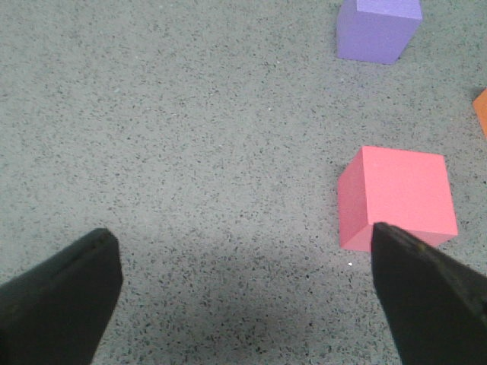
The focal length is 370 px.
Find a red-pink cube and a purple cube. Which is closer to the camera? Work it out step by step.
Red-pink cube: pixel (397, 196), depth ≈ 25.2 cm
Purple cube: pixel (378, 28), depth ≈ 35.5 cm
Comparison: 25.2 < 35.5
Closer: red-pink cube
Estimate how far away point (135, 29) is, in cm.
38.4
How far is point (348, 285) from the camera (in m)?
0.28
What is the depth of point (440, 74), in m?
0.39
